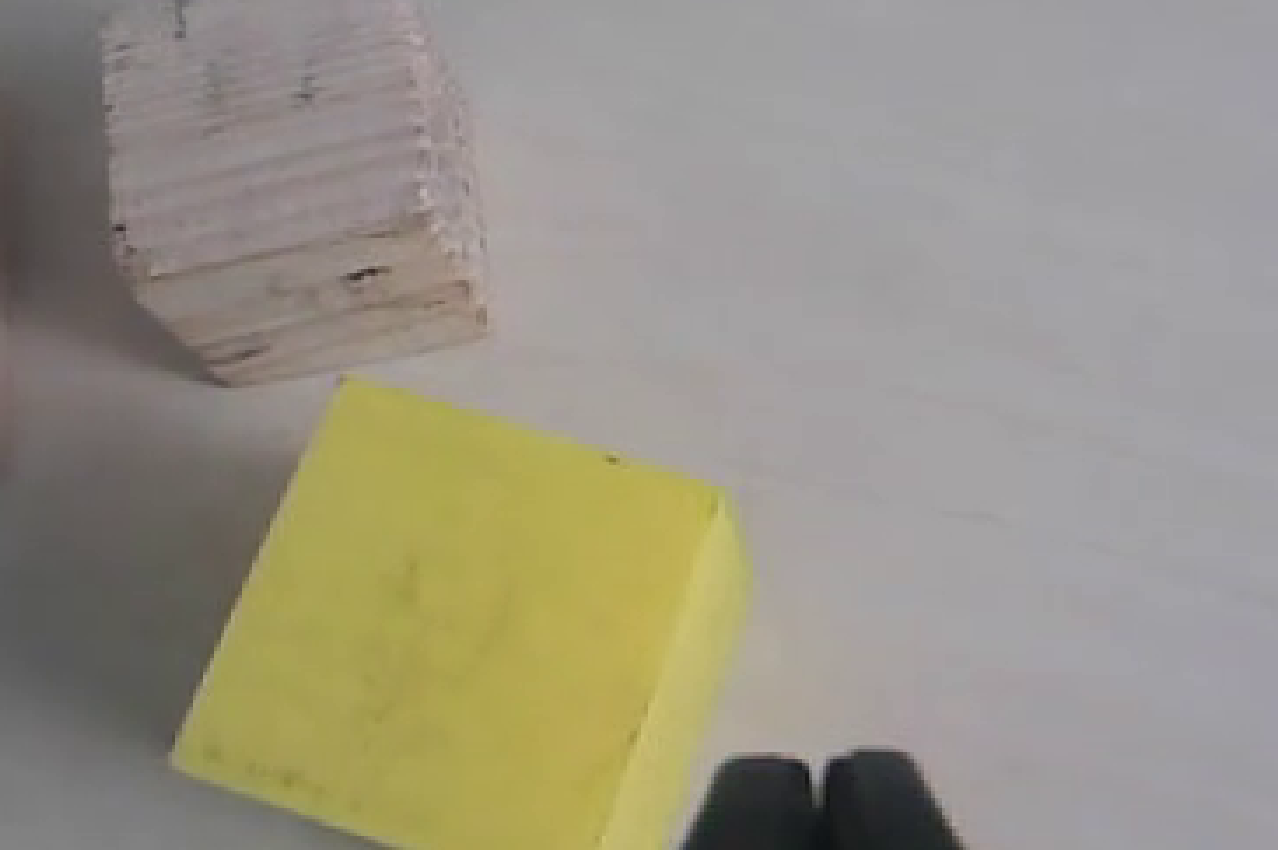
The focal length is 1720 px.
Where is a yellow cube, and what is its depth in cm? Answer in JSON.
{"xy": [470, 655], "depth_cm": 23.5}
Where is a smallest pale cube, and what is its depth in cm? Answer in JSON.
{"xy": [292, 155], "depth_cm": 27.3}
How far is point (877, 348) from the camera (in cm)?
31.0
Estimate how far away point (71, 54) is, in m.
0.338
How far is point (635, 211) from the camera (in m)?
0.321
